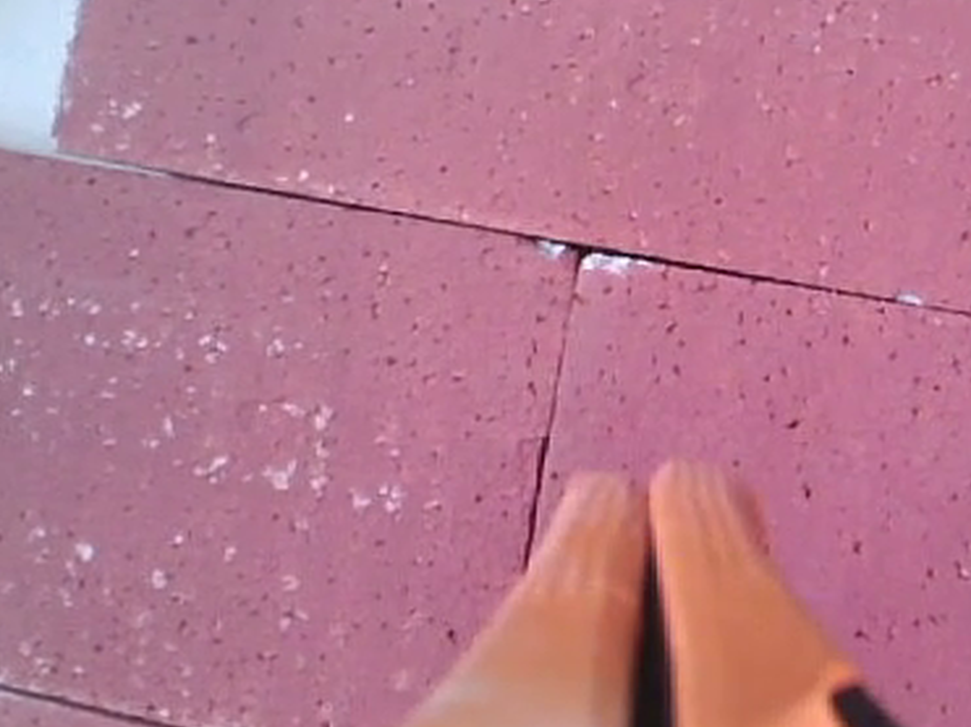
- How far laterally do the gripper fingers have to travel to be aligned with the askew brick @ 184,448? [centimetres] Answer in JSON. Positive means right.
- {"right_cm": -10.5}
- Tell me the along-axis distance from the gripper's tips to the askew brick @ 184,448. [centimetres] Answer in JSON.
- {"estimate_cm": 15.5}
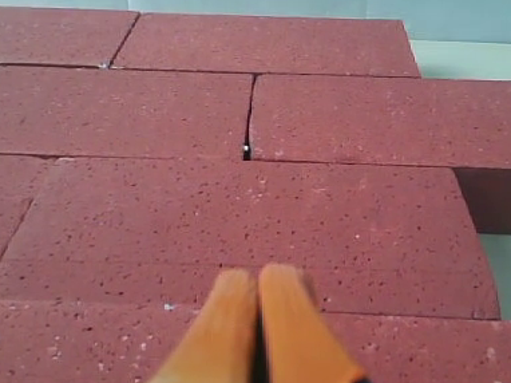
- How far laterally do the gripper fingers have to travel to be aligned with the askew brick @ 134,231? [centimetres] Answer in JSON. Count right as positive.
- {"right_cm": -6.4}
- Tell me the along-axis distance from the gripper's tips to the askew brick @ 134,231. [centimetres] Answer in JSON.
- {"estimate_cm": 20.3}
